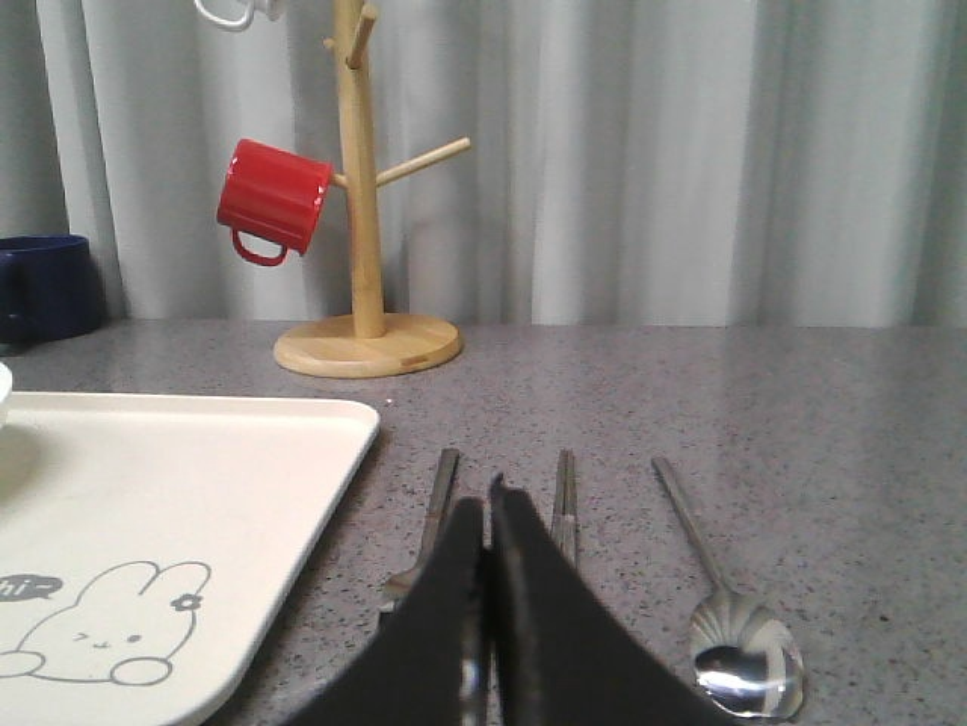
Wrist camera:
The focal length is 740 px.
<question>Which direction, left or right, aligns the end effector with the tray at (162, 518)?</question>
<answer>Left</answer>
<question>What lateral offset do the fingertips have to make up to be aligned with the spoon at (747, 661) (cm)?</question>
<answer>Right 8.6cm</answer>
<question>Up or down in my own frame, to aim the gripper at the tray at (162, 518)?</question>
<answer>Down</answer>
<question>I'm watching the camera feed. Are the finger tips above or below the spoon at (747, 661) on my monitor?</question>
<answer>Above</answer>
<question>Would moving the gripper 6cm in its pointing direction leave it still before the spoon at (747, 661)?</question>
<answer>Yes</answer>
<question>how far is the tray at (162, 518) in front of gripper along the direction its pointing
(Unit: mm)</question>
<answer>202mm</answer>
